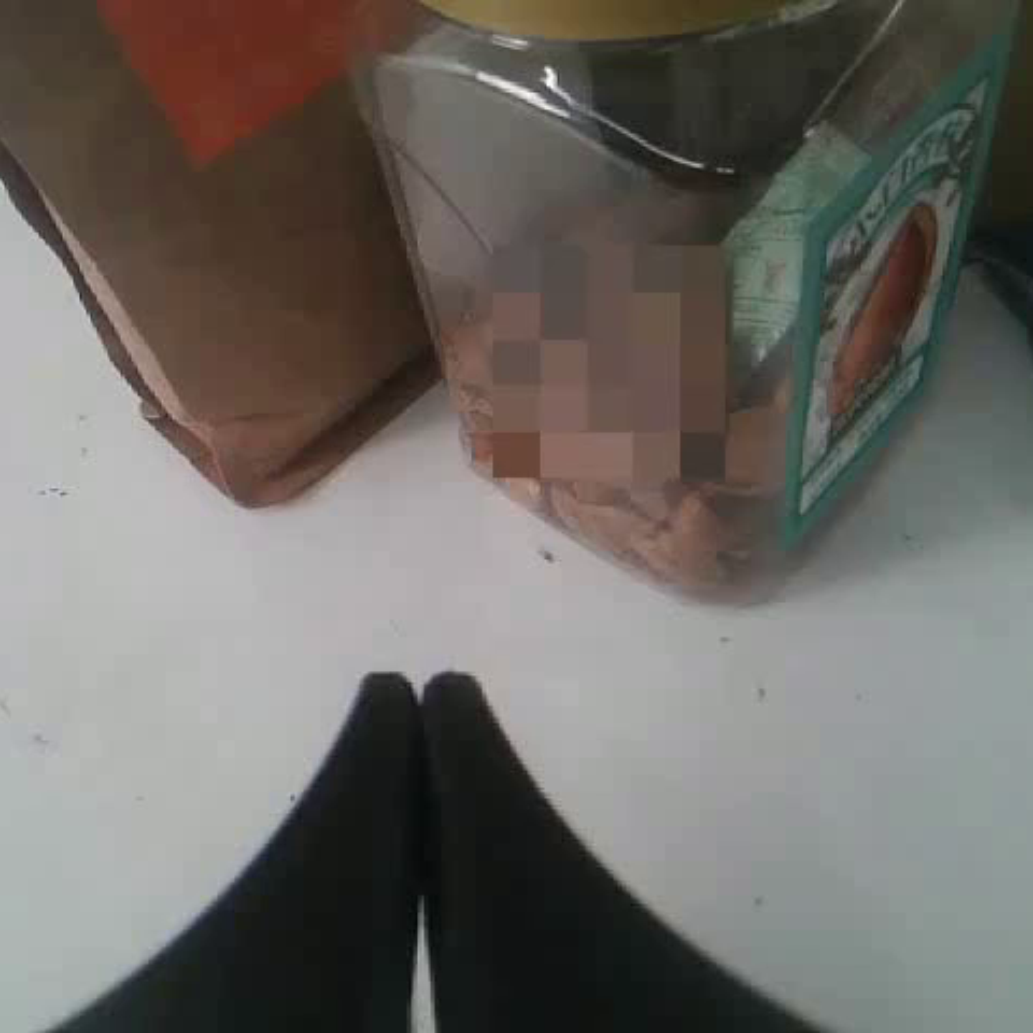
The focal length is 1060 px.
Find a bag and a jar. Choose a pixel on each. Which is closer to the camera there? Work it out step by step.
Bag: at (214, 205), depth ≈ 23.1 cm
Jar: at (687, 216), depth ≈ 16.2 cm
Compare the depths: 16.2 < 23.1
Answer: jar
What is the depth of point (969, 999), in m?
0.183
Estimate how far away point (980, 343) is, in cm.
27.2
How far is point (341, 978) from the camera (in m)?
0.064
